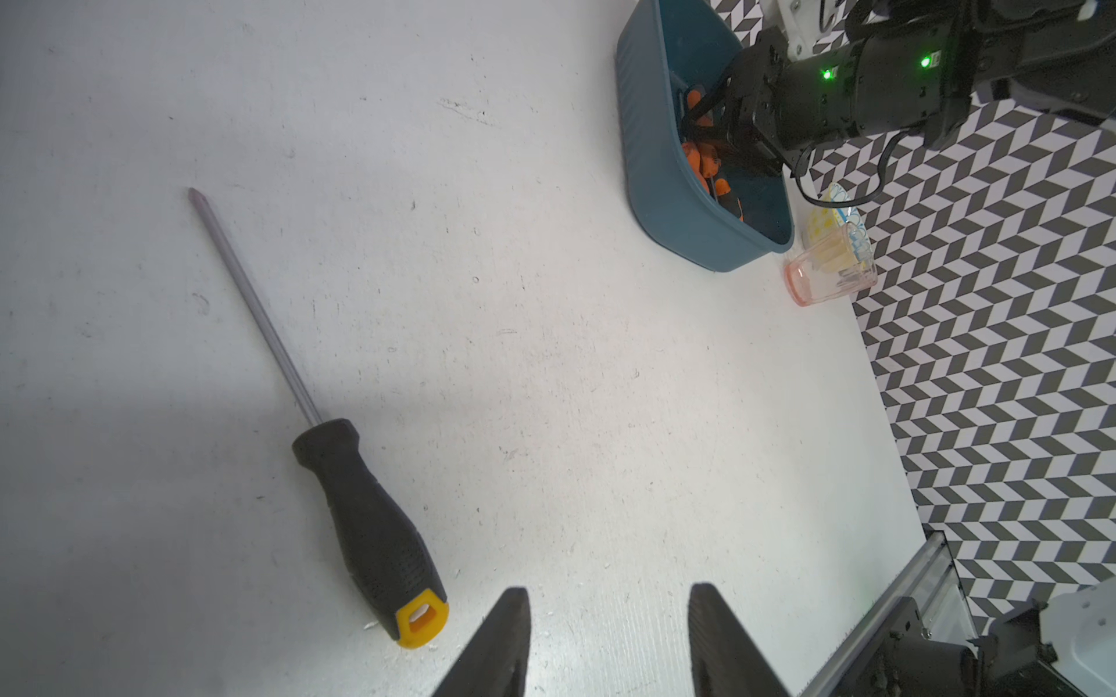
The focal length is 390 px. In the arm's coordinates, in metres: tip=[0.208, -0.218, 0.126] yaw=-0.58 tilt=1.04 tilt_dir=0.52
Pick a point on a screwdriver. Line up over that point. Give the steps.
Screwdriver: at (393, 572)
Where the gripper would land: (436, 567)
Offset right in the image ≈ -0.023 m
Offset up in the image ≈ 0.000 m
Image right, in the arm's axes = (cos(yaw), sin(yaw)) = (cos(-0.58), sin(-0.58)) = (0.836, -0.548)
Image up, in the arm's axes = (-sin(yaw), cos(yaw)) = (0.548, 0.836)
Move = offset right · image right + offset up · image up = -0.023 · (0.836, -0.548) + 0.000 · (0.548, 0.836) = (-0.019, 0.013) m
Goal = tip + move = (0.208, -0.218) + (-0.019, 0.013) = (0.189, -0.205) m
Distance to move = √((-0.019)² + 0.013²) = 0.023 m
Lined up before moving (within 0.02 m)? 0.023 ≥ 0.02, so no
